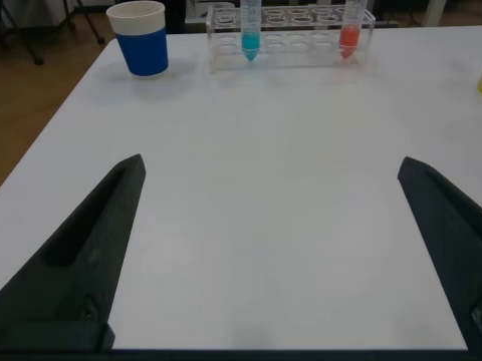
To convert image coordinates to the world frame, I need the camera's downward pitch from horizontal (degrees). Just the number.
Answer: 44
